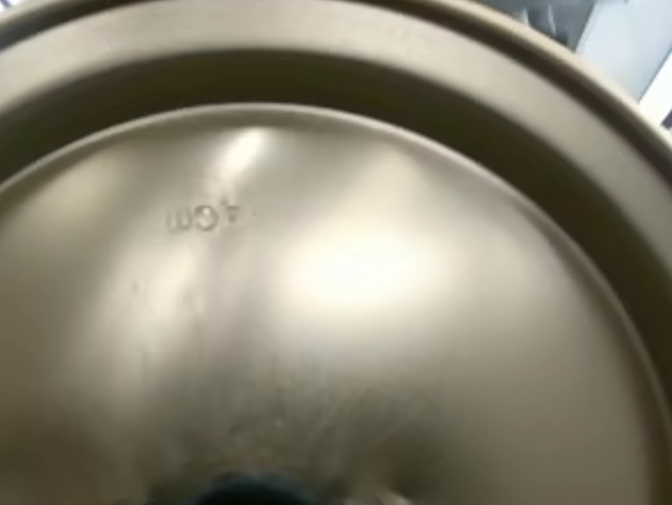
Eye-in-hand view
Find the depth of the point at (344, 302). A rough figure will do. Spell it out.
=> fourteen centimetres
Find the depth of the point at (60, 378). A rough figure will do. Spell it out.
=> fourteen centimetres
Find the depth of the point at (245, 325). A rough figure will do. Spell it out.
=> fourteen centimetres
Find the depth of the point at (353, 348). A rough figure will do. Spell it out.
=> fourteen centimetres
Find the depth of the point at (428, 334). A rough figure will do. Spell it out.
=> fourteen centimetres
